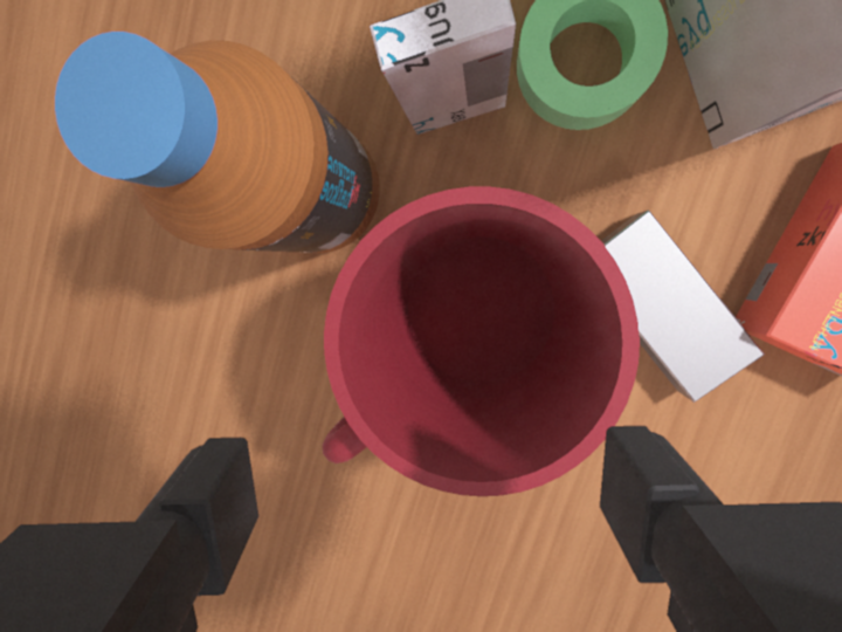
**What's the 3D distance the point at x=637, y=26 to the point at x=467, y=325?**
13.4 centimetres

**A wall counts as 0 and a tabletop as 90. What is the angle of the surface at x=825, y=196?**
0 deg

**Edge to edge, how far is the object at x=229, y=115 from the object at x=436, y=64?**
2.3 centimetres

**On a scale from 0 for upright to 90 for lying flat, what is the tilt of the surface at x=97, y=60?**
90 deg

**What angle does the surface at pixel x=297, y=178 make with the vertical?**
32 deg

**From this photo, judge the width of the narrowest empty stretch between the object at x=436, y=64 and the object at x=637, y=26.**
0.8 centimetres

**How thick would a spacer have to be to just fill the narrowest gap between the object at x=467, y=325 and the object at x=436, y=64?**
4.2 centimetres

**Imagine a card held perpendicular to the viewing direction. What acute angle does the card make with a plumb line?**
80 deg

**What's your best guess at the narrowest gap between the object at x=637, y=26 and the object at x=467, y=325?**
4.8 centimetres

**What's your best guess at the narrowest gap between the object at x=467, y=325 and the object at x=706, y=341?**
0.8 centimetres

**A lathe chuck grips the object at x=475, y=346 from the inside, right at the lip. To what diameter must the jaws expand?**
7.3 centimetres

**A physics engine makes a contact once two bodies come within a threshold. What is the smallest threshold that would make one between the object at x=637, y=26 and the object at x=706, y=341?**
4.0 centimetres

